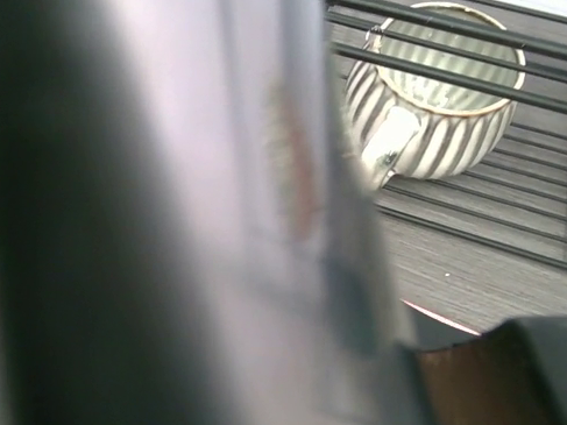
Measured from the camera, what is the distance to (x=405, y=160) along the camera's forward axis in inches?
10.69

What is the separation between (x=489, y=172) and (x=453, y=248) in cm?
6.7

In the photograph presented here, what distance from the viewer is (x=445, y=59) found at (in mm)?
282

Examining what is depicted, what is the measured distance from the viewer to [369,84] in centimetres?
26.3

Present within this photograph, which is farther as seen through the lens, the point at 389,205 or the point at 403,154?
the point at 389,205

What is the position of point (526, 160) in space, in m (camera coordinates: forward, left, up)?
(0.341, -0.176, 0.038)

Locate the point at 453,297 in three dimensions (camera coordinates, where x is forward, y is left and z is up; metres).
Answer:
(0.296, -0.107, -0.053)

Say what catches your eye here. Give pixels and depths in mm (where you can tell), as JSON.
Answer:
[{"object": "striped cup", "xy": [438, 93], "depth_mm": 255}, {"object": "wire rack", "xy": [482, 23]}]

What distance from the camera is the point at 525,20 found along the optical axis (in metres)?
0.403

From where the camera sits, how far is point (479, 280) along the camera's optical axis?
30.2 centimetres

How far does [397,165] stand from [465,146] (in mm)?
39

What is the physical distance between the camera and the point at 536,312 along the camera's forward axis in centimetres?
29.6

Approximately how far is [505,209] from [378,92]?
0.136 m

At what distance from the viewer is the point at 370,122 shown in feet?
0.879

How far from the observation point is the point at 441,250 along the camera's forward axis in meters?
0.309

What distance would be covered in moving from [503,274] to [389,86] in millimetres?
148
